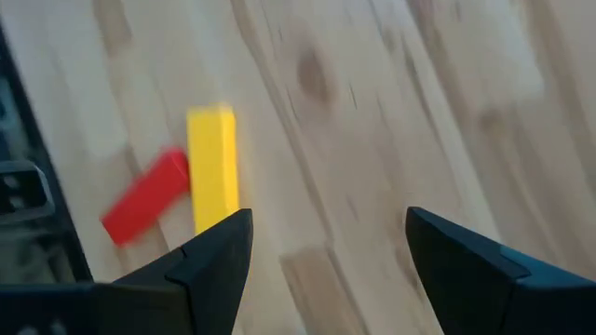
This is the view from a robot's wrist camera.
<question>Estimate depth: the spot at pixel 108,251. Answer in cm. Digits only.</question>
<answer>25</answer>
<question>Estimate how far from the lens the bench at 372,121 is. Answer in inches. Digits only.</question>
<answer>7</answer>
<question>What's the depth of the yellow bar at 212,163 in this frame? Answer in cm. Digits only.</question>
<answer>19</answer>
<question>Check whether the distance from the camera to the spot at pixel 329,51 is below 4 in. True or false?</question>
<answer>False</answer>
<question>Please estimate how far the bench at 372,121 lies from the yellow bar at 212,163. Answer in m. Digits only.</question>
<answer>0.10</answer>
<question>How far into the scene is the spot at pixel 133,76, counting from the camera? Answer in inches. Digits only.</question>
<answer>9</answer>
